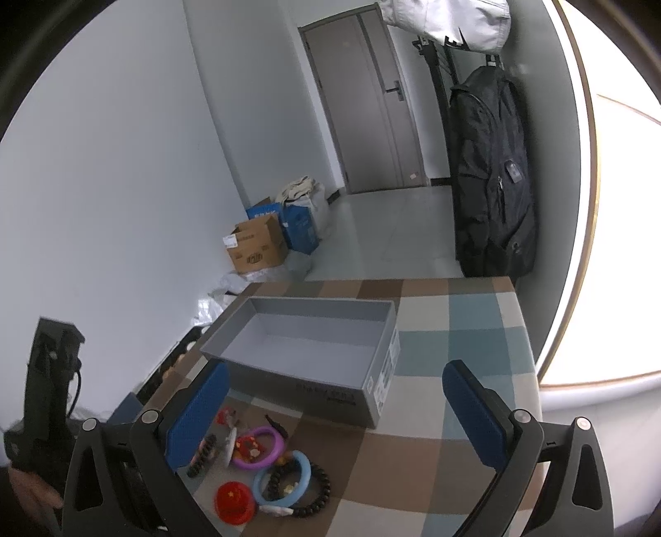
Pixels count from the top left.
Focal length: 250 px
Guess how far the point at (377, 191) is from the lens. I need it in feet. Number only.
8.0
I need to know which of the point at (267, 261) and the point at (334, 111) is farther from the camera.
point at (334, 111)
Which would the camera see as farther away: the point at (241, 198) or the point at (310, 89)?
point at (310, 89)
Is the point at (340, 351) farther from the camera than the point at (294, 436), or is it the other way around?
point at (340, 351)
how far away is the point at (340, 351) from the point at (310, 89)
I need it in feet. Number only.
8.6
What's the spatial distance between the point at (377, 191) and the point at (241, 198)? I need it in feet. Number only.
4.9
